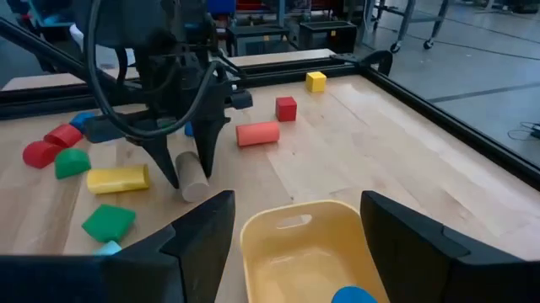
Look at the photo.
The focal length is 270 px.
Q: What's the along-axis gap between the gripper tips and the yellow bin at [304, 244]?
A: 4.5 inches
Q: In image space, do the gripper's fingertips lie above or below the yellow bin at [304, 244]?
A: above
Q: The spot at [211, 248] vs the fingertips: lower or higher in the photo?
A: lower
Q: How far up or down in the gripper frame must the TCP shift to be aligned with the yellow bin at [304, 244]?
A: 4.6 inches down
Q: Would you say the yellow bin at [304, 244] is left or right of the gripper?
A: right
